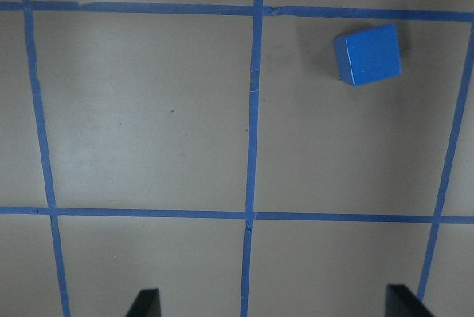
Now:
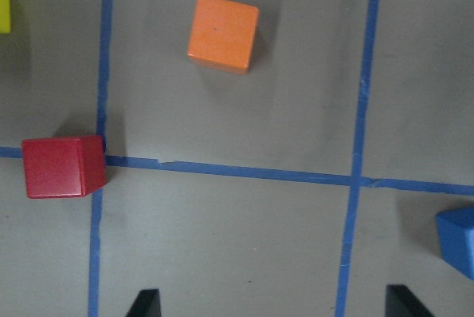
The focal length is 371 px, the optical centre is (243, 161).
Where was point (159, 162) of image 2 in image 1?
[79, 4]
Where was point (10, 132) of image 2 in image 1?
out of view
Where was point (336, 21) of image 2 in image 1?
out of view
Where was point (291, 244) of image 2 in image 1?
[205, 75]
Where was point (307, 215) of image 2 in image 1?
[217, 47]
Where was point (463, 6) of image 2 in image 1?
out of view
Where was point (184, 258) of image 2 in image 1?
[114, 93]
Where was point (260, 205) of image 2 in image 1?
[174, 39]
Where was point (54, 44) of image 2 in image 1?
out of view
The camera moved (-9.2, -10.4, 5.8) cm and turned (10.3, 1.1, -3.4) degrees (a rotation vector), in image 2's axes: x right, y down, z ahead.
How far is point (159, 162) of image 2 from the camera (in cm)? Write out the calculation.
Same point in image 1: (79, 4)
Lens distortion: small
Corrected for the turn = (79, 4) rotated by (-10.3, -1.1, 3.4) degrees = (88, 68)
Disparity in y = 68 - 162 = -94 px
Pixels from centre = 68 - 161 = -93 px
Depth = (focal length * move down - pixels from centre * move ahead) / disparity = (371 * (-10.4) - (-93) * 5.8) / (-94) = (-3858.4 - (-539.4)) / (-94) = -3319 / (-94) = 35.3 cm
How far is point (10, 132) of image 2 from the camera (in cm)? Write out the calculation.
Same point in image 1: out of view, so can't triangulate
Depth ≈ 34.3 cm
